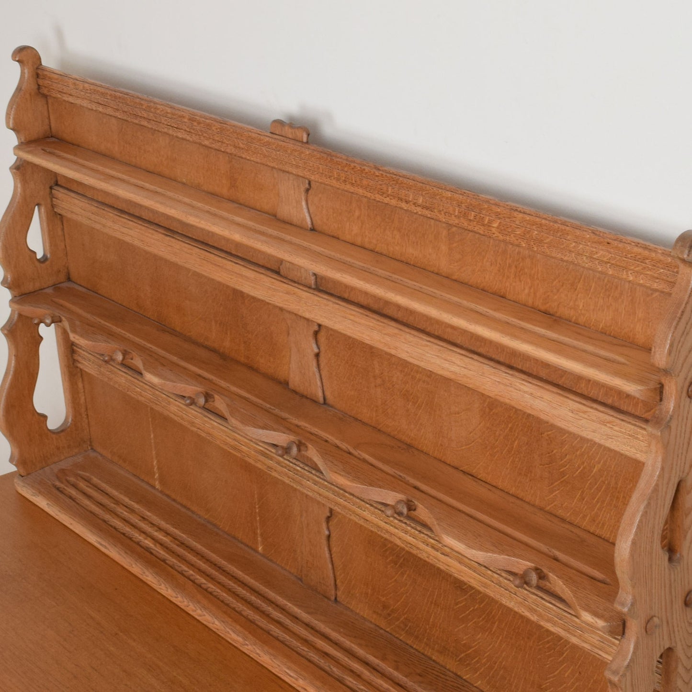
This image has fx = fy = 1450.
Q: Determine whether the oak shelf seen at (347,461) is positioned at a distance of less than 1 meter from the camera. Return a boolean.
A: False
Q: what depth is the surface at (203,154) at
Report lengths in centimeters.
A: 209.0
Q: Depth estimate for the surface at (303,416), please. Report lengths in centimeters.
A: 203.9
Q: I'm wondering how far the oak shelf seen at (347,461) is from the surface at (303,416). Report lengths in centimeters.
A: 12.7
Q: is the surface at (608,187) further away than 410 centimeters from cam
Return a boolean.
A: False
